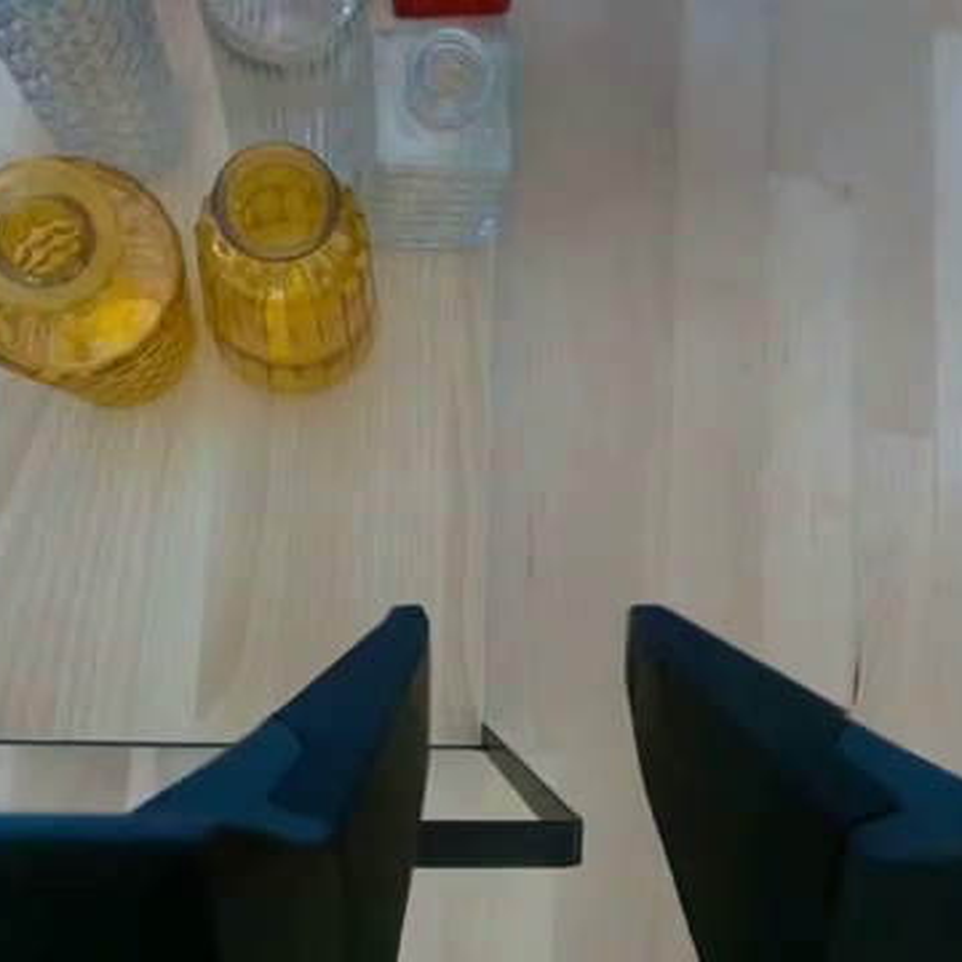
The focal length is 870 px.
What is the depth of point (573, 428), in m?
0.411
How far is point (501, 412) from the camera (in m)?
0.406
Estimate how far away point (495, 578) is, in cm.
39.7
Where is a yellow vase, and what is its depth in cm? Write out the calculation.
Pixel: (60, 257)
Edge pixels: (36, 377), (117, 171)
Size in the image = sqrt((117 - 36)^2 + (377 - 171)^2) = 221 px
Real size ≈ 6.7 cm
Depth = focal length * real size / size in the image = 870 * 6.7 / 221 = 26.4 cm
